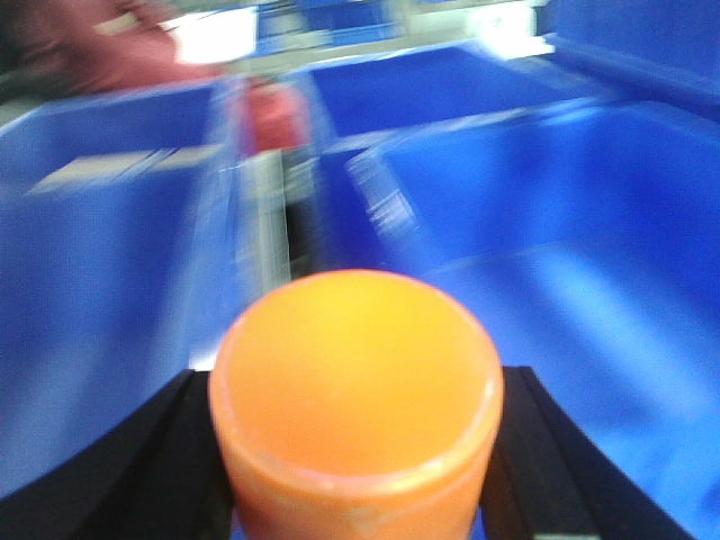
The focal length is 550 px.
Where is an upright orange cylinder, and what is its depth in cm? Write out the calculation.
Location: (356, 371)
Edge pixels: (210, 405), (502, 405)
Size in pixels = 502 − 210 = 292 px
True size ≈ 4.6 cm
Distance = focal length × true size / size in pixels = 550 × 4.6 / 292 = 8.7 cm
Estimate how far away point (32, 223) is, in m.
0.542
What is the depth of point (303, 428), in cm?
8.2
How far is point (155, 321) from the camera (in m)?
0.609
